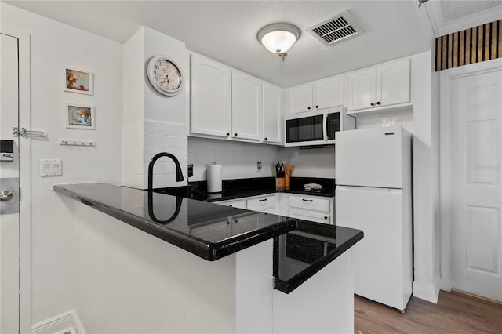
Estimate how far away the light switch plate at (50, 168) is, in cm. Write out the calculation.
Opposite edges: (39, 168), (62, 168)
Real size ≈ 16.0 cm
Apparent size = 62 - 39 = 23 px
Focal length ≈ 250 px
Depth = focal length · real size / apparent size = 250 · 16.0 / 23 = 173.9 cm
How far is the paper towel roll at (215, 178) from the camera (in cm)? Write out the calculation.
Opposite edges: (214, 164), (214, 193)
Real size ≈ 33.7 cm
Apparent size = 193 - 164 = 29 px
Depth = focal length · real size / apparent size = 250 · 33.7 / 29 = 290.5 cm
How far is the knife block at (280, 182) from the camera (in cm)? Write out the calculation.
Opposite edges: (280, 171), (280, 191)
Real size ≈ 27.3 cm
Apparent size = 191 - 171 = 20 px
Depth = focal length · real size / apparent size = 250 · 27.3 / 20 = 341.2 cm
